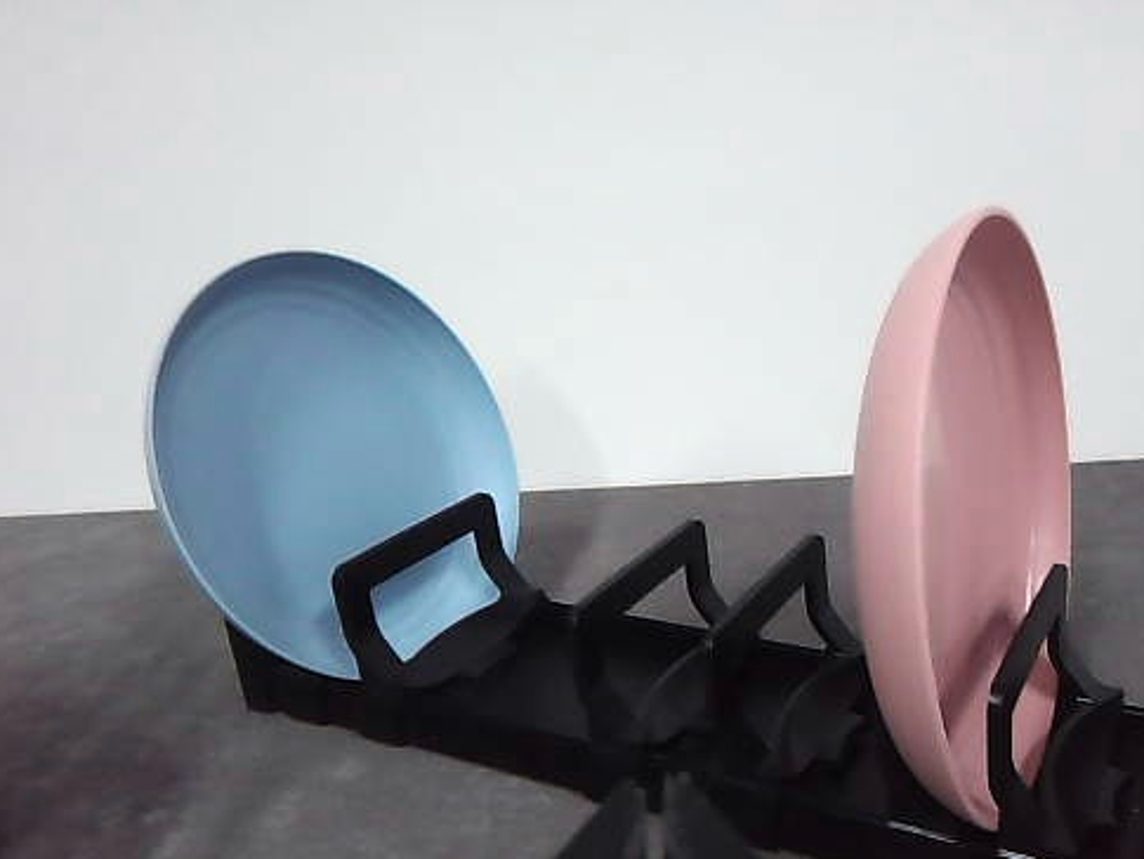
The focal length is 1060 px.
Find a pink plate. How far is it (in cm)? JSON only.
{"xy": [972, 506], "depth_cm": 40.2}
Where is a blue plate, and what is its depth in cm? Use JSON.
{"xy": [326, 461], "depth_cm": 50.7}
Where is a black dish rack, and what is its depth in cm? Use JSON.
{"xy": [819, 730], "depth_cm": 41.6}
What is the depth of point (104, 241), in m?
0.73
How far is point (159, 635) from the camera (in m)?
0.59
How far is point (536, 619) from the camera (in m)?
0.54
